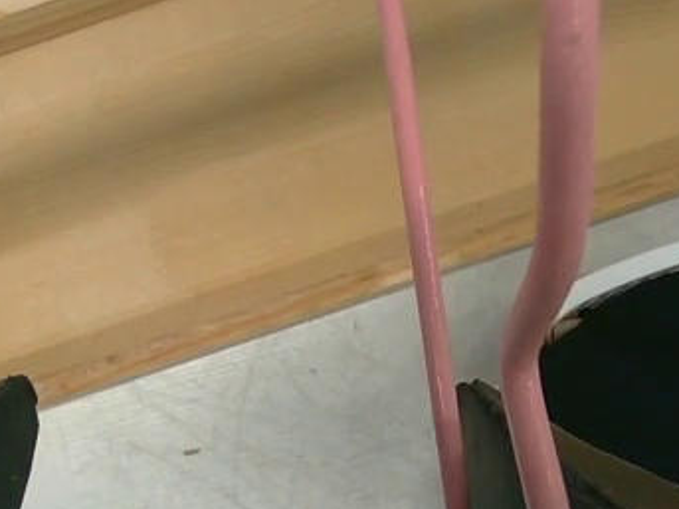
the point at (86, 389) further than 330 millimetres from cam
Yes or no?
Yes

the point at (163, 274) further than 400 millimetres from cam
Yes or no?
Yes

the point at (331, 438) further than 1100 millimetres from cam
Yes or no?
No

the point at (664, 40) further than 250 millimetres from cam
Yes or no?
Yes

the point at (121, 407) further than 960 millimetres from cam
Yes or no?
No

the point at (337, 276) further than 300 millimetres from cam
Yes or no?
Yes

